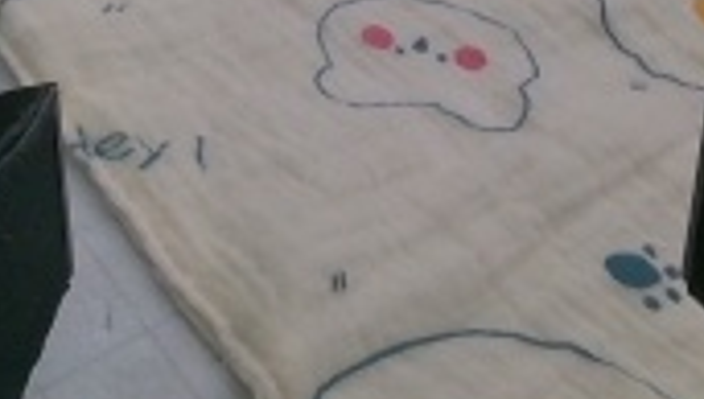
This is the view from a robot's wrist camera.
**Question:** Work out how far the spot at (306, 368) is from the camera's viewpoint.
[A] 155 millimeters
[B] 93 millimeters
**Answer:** A

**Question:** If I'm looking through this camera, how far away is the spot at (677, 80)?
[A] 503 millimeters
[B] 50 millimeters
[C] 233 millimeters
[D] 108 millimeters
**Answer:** C

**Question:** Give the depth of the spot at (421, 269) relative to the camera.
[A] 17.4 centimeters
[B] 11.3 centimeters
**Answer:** A

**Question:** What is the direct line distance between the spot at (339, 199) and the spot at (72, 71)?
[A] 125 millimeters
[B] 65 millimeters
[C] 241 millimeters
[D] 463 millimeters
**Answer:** B

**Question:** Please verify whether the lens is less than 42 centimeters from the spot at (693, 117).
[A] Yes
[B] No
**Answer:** A

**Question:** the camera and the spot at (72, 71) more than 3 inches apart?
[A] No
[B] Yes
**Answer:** B

